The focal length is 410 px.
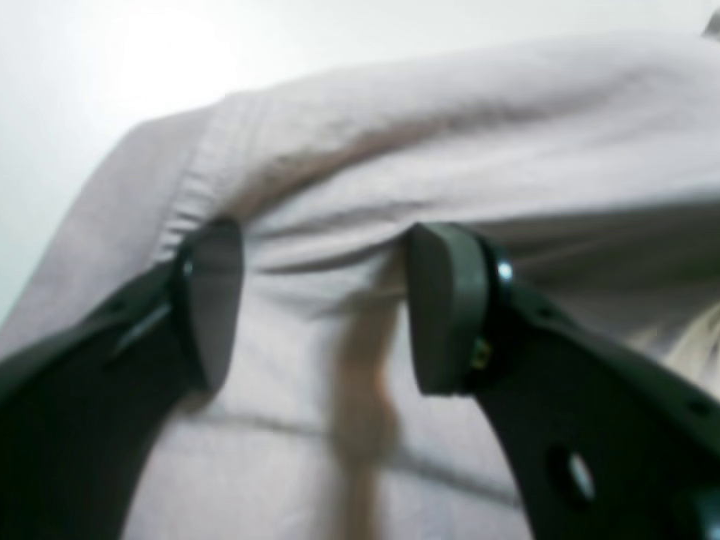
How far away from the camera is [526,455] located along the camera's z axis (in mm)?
80

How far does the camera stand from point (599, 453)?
0.07m

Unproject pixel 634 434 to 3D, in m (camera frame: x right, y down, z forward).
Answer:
(0.039, 0.023, 0.060)

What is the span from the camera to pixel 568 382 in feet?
0.23

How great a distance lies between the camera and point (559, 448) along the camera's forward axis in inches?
2.97

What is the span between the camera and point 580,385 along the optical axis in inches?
2.69

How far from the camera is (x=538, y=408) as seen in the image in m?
0.08

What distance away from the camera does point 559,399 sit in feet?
0.24

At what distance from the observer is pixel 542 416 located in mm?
76

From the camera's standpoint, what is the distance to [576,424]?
6.9cm
